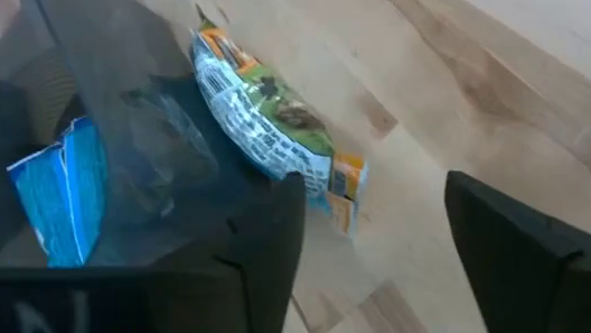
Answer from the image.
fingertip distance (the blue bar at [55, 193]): 193 mm.
